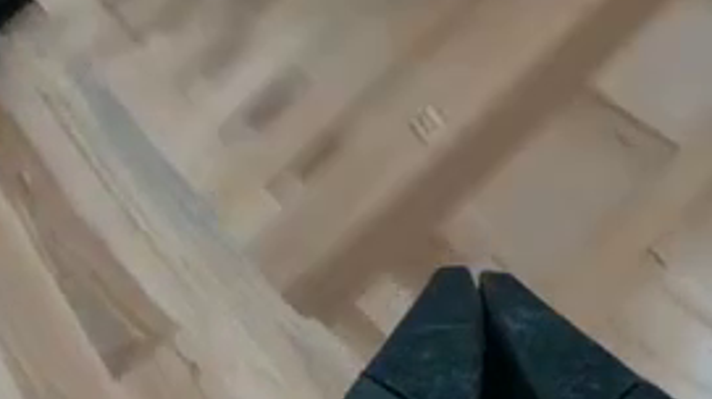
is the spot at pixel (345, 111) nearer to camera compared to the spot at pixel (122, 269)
Yep.

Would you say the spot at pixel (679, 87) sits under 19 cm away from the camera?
Nope.

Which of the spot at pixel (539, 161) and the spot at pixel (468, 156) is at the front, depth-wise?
The spot at pixel (468, 156).

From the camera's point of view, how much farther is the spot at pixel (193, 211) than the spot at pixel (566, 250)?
Approximately 8.7 cm.

